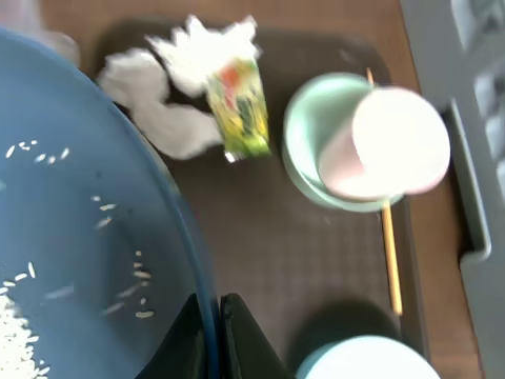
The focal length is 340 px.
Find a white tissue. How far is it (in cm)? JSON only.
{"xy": [179, 130], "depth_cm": 30.4}
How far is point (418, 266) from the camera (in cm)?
31.6
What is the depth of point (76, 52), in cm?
33.2
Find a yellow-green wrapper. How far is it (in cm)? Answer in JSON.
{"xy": [235, 84], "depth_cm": 33.2}
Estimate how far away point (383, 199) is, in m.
0.280
